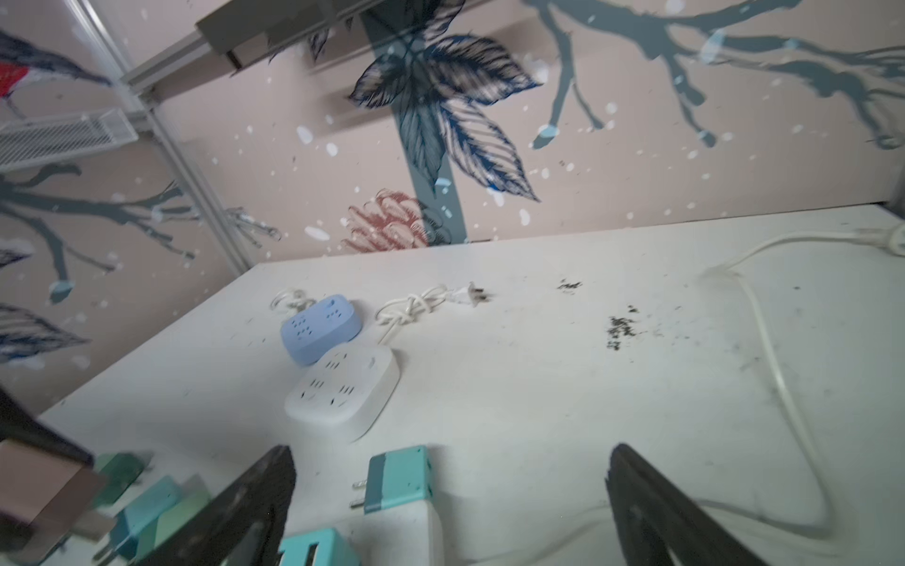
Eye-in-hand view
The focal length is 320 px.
Question: Which of the blue socket block at (325,325) or the two-tone teal plug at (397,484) could the wrist camera touch with a shorter straight move?
Answer: the two-tone teal plug

Question: If the photo is trimmed a little at a time from the top, which of the two-tone teal plug or the blue socket block at (325,325) gets cut off first?
Answer: the blue socket block

